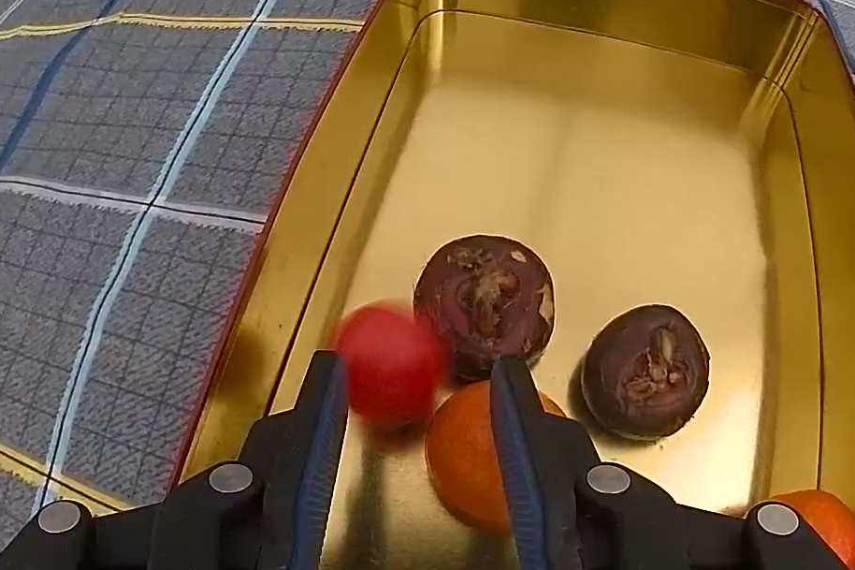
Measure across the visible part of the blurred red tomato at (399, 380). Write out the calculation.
Real size ≈ 3.4 cm
Opposite edges: (377, 303), (412, 426)
Apparent size = sqrt((412 - 377)^2 + (426 - 303)^2) = 128 px
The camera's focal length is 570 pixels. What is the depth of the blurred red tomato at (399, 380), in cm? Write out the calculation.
Depth = focal length * real size / apparent size = 570 * 3.4 / 128 = 15.1 cm
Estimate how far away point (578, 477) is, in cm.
7.7
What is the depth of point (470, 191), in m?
0.20
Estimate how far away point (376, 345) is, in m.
0.14
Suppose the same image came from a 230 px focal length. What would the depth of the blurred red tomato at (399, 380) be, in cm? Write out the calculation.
Depth = focal length * real size / apparent size = 230 * 3.4 / 128 = 6.1 cm
